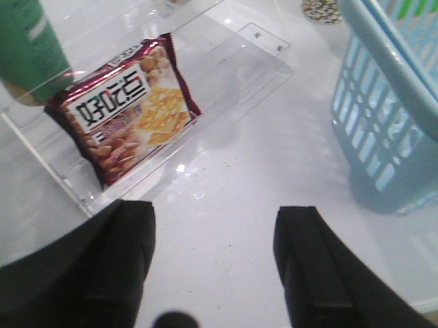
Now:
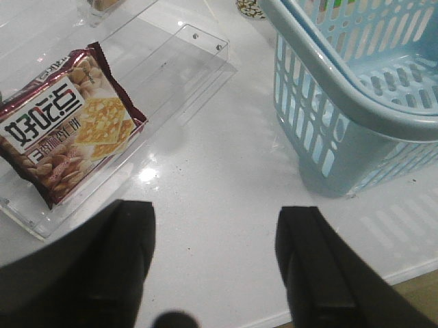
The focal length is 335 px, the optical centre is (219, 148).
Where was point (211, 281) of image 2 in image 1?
[250, 280]
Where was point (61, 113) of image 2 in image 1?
[127, 98]
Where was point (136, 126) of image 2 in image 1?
[191, 119]
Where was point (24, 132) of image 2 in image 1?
[92, 114]
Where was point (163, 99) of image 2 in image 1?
[218, 95]
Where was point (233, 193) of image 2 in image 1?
[279, 196]
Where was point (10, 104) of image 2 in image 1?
[83, 85]
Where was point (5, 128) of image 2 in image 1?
[76, 107]
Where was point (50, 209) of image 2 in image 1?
[102, 190]
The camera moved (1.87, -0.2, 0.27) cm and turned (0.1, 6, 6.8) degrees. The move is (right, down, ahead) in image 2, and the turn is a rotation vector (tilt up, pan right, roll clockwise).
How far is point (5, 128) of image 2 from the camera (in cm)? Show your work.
In image 1: (76, 107)
Lens distortion: small
Corrected for the turn = (76, 107) rotated by (-0.1, -6, -6.8) degrees = (28, 126)
Disparity in x = 28 - 5 = 23 px
Pixels from centre = 28 - 219 = -191 px
Depth = (focal length · move right - pixels from centre · move ahead) / disparity = (335 · 1.87 - (-191) · 0.27) / 23 = (626.45 - (-51.57)) / 23 = 678.02 / 23 = 29.5 cm
